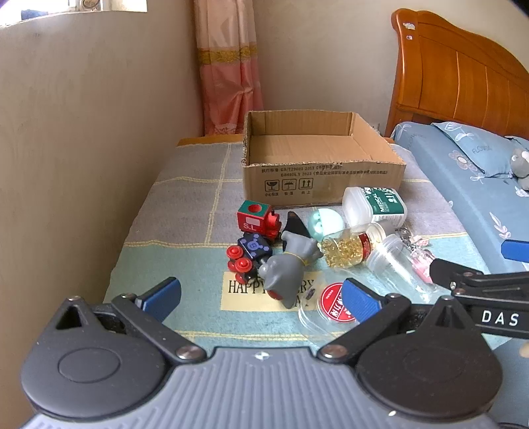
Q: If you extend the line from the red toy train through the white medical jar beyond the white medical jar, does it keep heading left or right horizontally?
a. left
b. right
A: b.
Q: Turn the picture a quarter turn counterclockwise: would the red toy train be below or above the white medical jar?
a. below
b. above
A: a.
